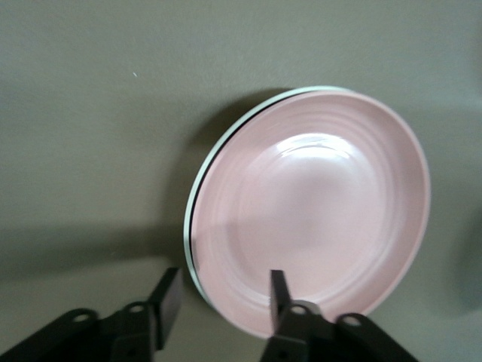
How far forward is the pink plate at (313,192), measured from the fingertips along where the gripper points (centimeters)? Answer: 7.3 cm
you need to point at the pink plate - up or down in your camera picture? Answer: up
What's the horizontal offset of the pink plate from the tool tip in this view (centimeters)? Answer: right 6.6 cm
